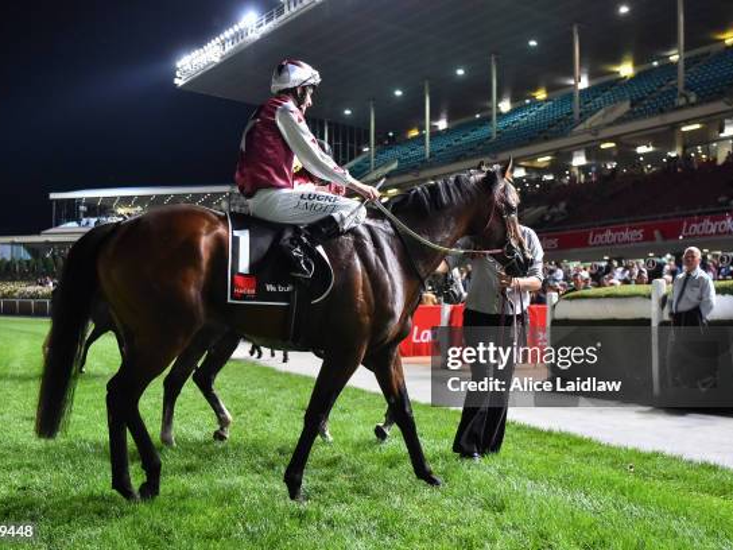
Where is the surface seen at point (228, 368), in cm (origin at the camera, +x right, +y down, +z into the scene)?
(-247, 167, 1243)

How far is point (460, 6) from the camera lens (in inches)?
1088

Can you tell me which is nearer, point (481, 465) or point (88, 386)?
point (481, 465)

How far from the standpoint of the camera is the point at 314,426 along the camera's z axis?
13.4 ft

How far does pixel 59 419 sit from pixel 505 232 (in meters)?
3.12

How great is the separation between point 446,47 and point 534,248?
28619mm

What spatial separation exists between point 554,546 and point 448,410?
4457 mm

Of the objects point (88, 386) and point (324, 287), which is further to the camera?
point (88, 386)

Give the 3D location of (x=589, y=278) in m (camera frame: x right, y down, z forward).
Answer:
(5.69, 0.09, 17.86)

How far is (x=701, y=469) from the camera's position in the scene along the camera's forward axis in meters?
4.82

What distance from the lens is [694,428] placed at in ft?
21.9

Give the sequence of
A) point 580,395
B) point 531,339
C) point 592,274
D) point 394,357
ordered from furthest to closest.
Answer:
point 592,274 → point 531,339 → point 580,395 → point 394,357

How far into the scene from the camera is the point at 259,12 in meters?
34.0

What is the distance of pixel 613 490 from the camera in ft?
13.7

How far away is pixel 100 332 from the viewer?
33.1 feet

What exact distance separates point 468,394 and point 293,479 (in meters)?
1.75

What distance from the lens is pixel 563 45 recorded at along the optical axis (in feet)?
102

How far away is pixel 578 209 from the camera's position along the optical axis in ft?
93.6

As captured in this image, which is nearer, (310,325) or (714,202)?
(310,325)

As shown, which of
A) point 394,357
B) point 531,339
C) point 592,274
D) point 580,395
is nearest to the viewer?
point 394,357

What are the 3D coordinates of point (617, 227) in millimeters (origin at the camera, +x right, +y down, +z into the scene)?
(8685, -1654, 24214)

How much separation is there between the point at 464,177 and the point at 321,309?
1.52 m

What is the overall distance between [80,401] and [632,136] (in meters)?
26.0
